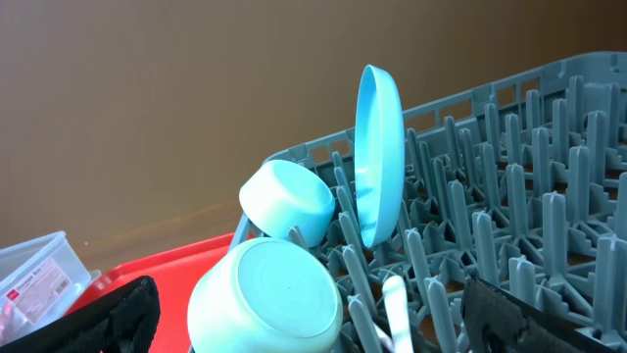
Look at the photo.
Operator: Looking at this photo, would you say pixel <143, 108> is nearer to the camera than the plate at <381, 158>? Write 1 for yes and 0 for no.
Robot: 0
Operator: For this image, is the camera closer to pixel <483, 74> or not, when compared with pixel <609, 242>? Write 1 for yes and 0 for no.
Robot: 0
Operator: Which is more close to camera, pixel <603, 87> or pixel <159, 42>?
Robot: pixel <603, 87>
